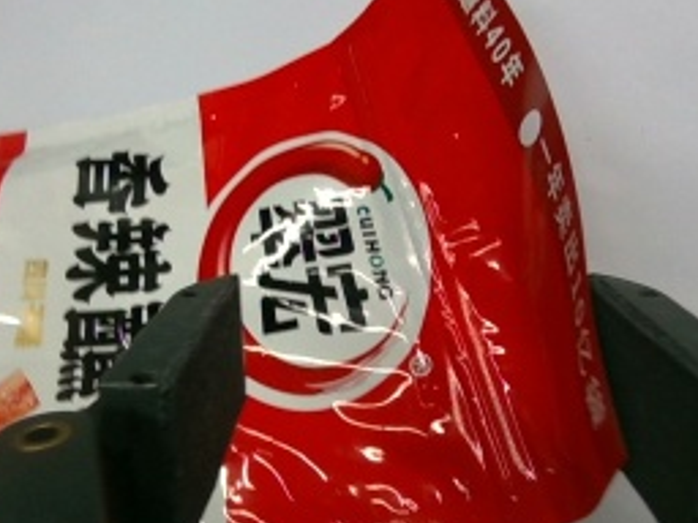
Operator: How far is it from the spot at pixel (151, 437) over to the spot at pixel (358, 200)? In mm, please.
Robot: approx. 103 millimeters
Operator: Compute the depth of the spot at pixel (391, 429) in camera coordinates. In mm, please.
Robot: approx. 124 millimeters
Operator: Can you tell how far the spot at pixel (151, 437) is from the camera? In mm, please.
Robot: approx. 67 millimeters
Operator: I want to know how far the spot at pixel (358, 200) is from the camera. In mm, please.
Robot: approx. 160 millimeters
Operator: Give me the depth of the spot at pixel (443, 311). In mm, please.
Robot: approx. 135 millimeters
